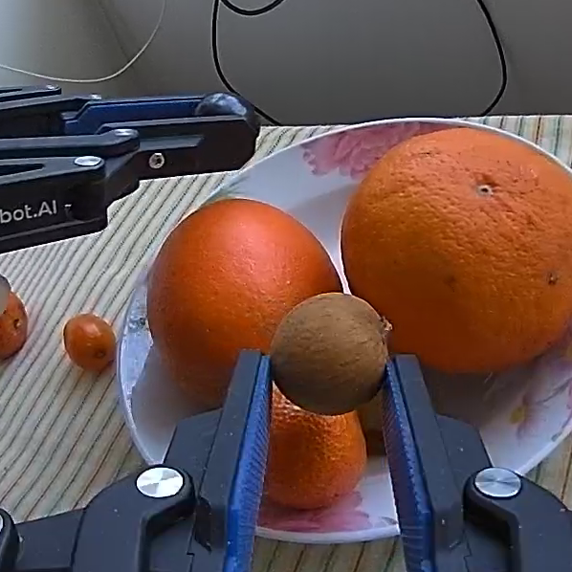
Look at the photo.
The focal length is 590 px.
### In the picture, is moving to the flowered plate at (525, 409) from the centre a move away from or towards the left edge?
away from

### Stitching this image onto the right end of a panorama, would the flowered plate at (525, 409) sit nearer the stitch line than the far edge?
no

